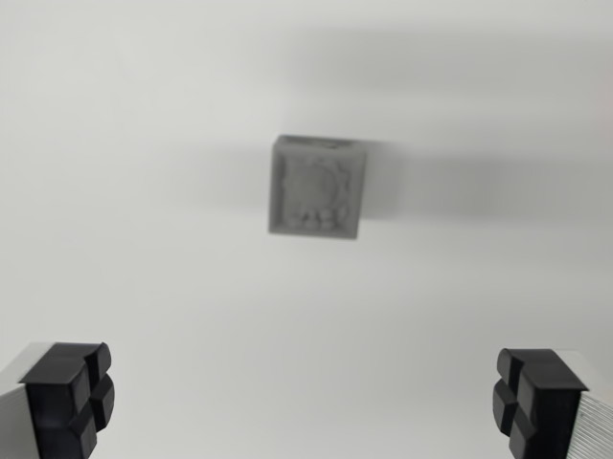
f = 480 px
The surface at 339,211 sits 29cm from the camera.
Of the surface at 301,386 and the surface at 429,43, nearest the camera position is the surface at 429,43.
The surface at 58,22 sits 31cm from the camera.
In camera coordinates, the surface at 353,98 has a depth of 32cm.
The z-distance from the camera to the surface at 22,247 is 35cm.
